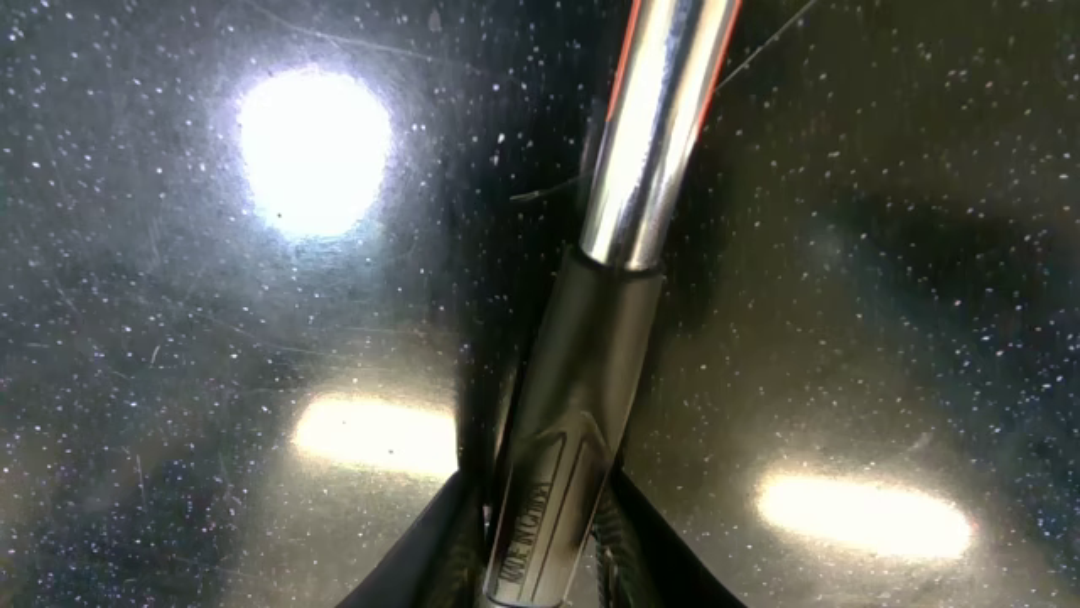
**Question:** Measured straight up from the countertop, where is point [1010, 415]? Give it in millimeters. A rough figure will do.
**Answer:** 0 mm.

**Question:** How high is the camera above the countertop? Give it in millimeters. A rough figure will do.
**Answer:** 72 mm.

